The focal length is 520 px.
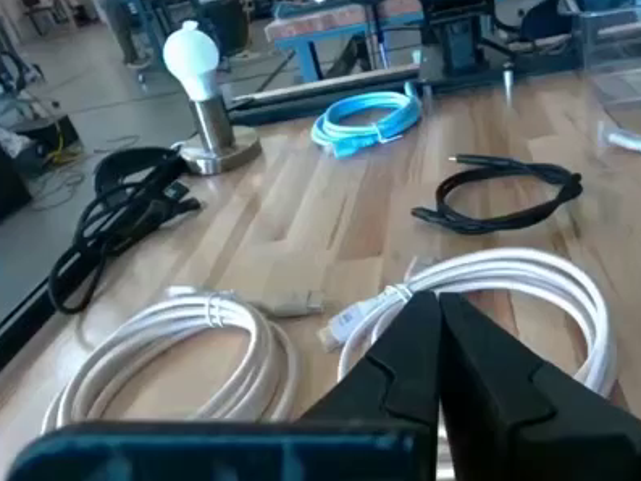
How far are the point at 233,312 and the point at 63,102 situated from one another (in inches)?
169.68

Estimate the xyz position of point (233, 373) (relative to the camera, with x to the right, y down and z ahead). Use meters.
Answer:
(-0.048, 0.076, 0.307)

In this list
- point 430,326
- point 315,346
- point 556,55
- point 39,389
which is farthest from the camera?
point 556,55

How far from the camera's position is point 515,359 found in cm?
7.2

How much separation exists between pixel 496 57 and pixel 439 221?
40.1cm

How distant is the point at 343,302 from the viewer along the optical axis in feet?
1.090

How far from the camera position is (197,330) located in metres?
0.351

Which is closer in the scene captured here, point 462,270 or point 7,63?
point 462,270

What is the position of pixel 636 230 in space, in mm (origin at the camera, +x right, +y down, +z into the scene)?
(201, -7, 307)

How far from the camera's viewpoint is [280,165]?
0.547 metres

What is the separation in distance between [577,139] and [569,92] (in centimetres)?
11.5

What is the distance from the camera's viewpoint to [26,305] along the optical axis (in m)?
0.429

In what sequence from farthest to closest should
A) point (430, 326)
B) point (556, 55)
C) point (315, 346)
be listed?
point (556, 55) > point (315, 346) > point (430, 326)

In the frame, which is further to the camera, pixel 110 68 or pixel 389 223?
pixel 110 68

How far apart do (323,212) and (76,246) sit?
0.720 feet

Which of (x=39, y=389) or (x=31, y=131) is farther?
(x=31, y=131)

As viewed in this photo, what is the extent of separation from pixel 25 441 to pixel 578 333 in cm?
30.4

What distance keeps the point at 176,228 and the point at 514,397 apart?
1.474 feet

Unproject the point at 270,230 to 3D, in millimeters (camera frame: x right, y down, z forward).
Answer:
(-39, -9, 436)

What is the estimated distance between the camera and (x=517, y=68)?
616 mm

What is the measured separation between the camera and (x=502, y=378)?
0.219 ft

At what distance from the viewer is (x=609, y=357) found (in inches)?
8.61

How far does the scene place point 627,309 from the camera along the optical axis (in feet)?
0.844
